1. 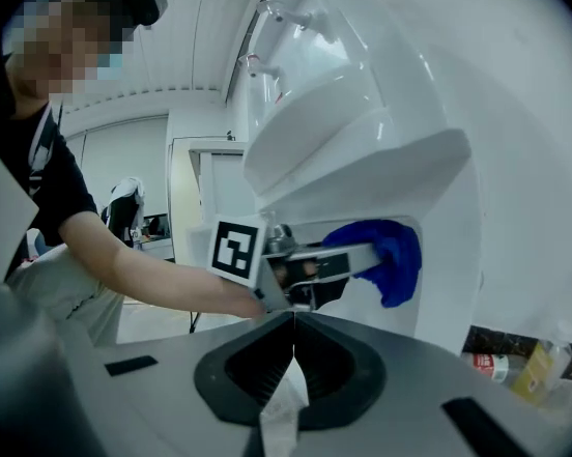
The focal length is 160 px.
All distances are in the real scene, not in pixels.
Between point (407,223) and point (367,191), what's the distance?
Somewhere around 3.9 cm.
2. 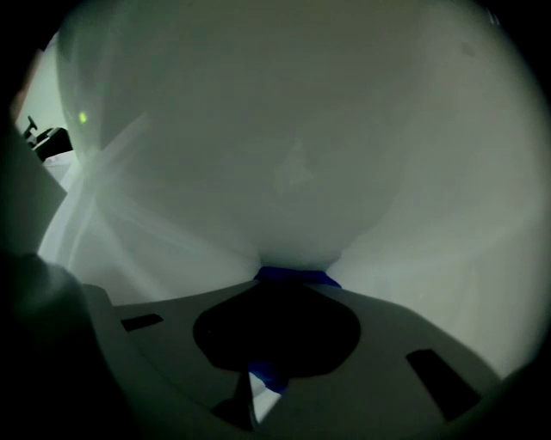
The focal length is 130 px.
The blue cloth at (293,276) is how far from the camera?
The blue cloth at (293,276) sits about 10.6 cm away.
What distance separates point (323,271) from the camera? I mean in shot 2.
Its depth is about 10.8 cm.
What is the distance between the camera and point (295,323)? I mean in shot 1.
Around 9.5 cm.
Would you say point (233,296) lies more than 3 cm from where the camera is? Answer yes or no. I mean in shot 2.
Yes
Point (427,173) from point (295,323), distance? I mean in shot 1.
Looks like 12.3 cm.
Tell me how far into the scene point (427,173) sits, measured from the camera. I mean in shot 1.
Roughly 6.6 cm from the viewpoint.
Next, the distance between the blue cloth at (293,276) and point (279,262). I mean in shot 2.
Roughly 1.9 cm.
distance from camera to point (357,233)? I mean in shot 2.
Point (357,233) sits about 7.8 cm away.
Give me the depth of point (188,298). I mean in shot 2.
The camera is 5.9 cm from point (188,298).
